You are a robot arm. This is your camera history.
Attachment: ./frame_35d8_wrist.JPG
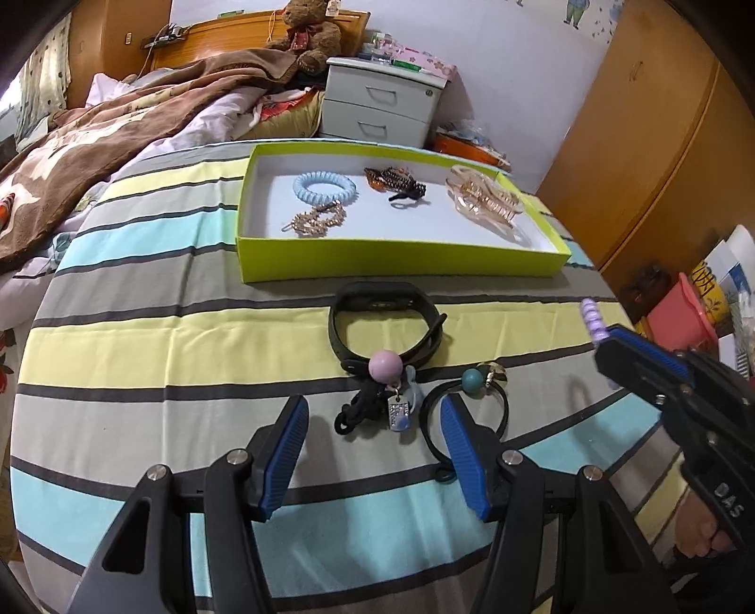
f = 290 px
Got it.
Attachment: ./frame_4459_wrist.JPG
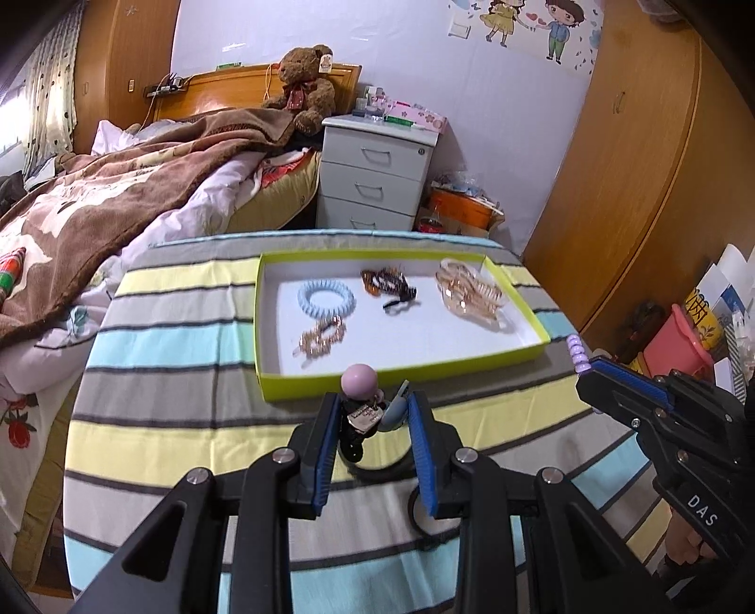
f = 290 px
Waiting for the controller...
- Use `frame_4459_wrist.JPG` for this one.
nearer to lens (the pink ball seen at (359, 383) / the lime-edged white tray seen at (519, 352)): The pink ball.
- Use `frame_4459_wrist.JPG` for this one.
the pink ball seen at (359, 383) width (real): 14 mm.
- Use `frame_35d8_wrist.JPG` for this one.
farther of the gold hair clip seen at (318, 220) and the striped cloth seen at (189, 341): The gold hair clip.
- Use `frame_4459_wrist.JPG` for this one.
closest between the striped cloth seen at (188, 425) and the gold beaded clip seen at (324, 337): The striped cloth.
